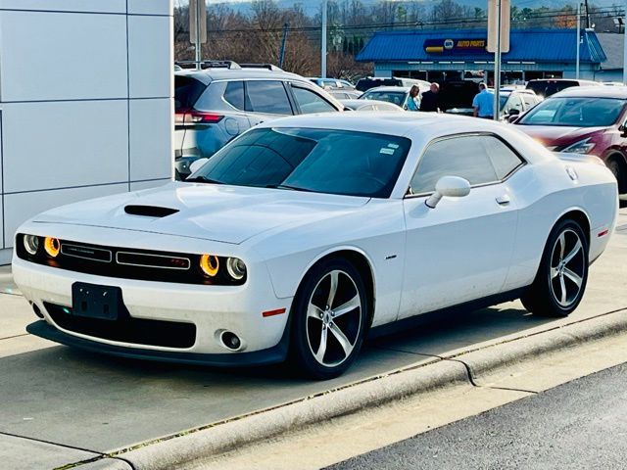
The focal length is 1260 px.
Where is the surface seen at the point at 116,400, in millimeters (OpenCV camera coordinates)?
(-1019, 857, 6516)

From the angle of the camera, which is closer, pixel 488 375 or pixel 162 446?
pixel 162 446

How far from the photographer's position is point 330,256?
22.7ft

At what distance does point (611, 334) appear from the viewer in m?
8.66

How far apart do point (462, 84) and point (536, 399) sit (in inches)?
1075

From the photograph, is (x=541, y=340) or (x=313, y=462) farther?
(x=541, y=340)

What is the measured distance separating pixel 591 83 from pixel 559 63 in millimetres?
38755

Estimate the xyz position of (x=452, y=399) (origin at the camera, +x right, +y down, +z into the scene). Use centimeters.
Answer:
(77, 91, 697)

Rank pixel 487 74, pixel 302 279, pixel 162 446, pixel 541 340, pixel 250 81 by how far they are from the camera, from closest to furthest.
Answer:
1. pixel 162 446
2. pixel 302 279
3. pixel 541 340
4. pixel 250 81
5. pixel 487 74

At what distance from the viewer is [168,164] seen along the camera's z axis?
12891 millimetres

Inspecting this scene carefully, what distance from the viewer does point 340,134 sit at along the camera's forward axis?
8094 mm

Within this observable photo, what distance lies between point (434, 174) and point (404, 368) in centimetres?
134

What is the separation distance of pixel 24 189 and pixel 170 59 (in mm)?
2404

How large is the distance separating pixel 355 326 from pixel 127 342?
1.29 metres

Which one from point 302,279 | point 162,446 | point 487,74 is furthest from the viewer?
point 487,74

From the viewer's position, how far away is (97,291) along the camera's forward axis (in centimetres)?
672

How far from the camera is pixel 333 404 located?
6441 millimetres

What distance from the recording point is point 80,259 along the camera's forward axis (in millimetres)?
6906

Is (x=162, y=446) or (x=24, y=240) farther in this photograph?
(x=24, y=240)

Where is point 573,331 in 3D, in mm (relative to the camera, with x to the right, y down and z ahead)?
(1731, 642, 8398)

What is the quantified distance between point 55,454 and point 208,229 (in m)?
1.64

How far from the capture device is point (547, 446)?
603 cm

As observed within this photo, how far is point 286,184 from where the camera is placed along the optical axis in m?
7.81
